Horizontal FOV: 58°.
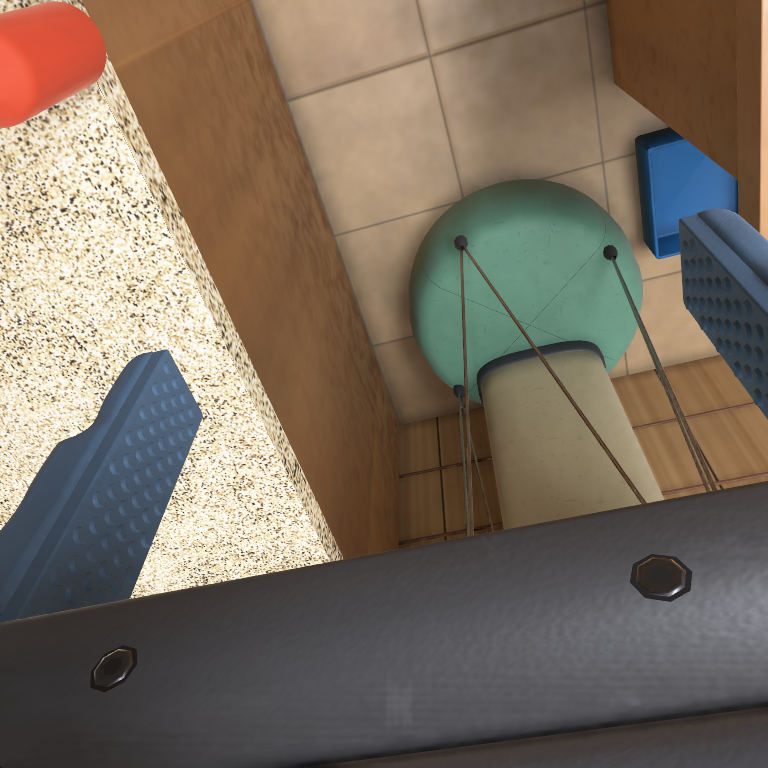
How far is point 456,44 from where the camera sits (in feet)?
4.682

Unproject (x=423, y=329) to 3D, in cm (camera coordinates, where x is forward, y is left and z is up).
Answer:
(156.7, -8.9, 12.3)

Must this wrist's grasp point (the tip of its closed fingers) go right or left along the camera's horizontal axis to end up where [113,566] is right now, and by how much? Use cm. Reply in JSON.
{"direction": "left", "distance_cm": 5.4}

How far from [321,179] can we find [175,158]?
784mm

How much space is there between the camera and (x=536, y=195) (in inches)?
57.58

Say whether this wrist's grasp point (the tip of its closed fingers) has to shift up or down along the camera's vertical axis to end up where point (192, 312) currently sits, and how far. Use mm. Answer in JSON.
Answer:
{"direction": "up", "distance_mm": 65}

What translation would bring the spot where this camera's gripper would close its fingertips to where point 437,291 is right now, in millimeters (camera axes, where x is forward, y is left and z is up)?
(1352, -109, 188)

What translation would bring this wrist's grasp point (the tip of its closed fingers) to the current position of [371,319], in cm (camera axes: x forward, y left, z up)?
(163.9, 4.0, 15.4)

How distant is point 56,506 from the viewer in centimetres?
11.5

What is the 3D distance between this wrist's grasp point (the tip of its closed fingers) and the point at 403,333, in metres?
1.665

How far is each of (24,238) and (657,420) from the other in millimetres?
1446

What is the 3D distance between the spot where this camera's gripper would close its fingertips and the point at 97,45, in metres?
0.577

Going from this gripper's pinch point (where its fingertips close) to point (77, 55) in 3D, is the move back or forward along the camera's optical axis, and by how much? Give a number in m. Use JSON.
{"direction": "forward", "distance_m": 0.402}

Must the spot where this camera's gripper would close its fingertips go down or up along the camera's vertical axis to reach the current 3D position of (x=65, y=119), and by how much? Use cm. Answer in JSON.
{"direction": "up", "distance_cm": 23.4}

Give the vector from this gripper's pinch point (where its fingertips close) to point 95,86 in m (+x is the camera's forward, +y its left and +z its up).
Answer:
(0.477, 0.269, 0.258)

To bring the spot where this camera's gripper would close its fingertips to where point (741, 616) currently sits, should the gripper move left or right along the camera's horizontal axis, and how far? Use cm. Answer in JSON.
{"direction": "right", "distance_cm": 2.0}

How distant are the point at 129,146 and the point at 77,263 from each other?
0.472ft

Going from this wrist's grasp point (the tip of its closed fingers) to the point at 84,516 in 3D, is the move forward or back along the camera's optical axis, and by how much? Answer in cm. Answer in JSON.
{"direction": "back", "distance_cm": 3.7}

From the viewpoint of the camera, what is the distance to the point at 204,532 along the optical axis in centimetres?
94.8

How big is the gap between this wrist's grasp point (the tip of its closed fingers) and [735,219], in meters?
0.065
